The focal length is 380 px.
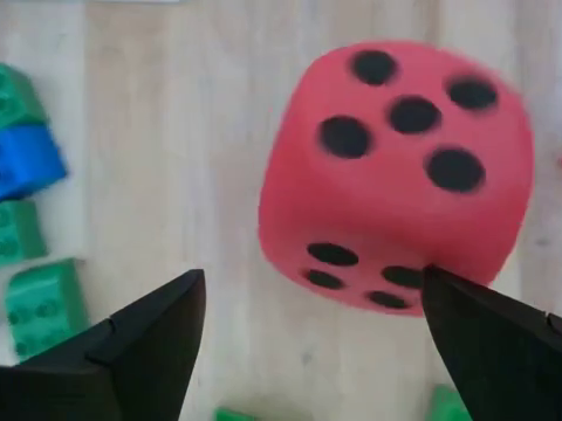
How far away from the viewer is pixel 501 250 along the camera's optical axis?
109 mm

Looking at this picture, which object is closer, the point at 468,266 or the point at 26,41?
the point at 468,266

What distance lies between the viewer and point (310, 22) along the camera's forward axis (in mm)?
209

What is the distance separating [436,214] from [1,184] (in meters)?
0.212

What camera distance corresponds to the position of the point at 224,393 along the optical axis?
20.7cm

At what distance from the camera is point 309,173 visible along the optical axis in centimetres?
10.9

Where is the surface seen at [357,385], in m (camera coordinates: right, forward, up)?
(0.041, 0.204, -0.095)

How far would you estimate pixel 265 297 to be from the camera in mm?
207

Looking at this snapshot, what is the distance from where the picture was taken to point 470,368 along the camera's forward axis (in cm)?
8.3

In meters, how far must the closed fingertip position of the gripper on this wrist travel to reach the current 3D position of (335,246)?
0.017

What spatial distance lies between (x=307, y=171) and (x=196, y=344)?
56 mm

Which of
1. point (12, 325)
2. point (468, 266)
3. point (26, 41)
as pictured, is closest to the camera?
point (468, 266)

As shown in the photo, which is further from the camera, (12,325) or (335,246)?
(12,325)

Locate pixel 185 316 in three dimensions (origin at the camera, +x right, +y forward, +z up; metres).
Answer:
(-0.022, 0.088, -0.025)

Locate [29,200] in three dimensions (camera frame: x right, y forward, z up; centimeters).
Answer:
(-14.4, 21.3, 0.6)

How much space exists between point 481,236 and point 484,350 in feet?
0.118

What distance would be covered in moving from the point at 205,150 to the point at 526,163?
0.153m

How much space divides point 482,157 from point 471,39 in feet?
0.438

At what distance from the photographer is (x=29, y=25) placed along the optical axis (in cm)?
21.7

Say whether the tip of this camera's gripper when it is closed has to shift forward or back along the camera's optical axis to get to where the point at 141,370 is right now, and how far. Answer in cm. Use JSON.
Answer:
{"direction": "back", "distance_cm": 4.2}

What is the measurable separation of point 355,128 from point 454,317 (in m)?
0.057

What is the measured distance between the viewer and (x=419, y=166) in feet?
0.346

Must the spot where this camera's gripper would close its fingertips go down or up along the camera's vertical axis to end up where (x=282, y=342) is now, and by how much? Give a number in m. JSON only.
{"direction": "down", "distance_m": 0.052}

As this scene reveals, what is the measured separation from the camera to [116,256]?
212mm

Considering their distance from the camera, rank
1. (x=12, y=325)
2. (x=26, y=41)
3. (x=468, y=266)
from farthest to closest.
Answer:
(x=26, y=41) > (x=12, y=325) > (x=468, y=266)

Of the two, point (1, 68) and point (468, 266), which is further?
point (1, 68)

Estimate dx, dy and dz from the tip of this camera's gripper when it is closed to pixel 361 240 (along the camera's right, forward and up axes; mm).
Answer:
(15, 3, 11)
